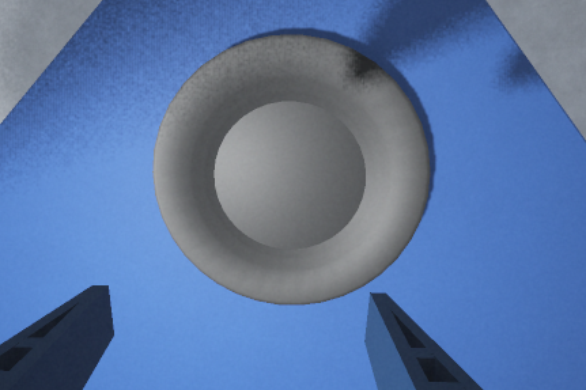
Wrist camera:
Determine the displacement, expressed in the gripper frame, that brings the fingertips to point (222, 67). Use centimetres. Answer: left 3.4 cm, up 7.0 cm, forward 22.9 cm
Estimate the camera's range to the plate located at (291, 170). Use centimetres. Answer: approx. 34.4 cm
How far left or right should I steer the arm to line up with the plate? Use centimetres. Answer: right 2.0 cm
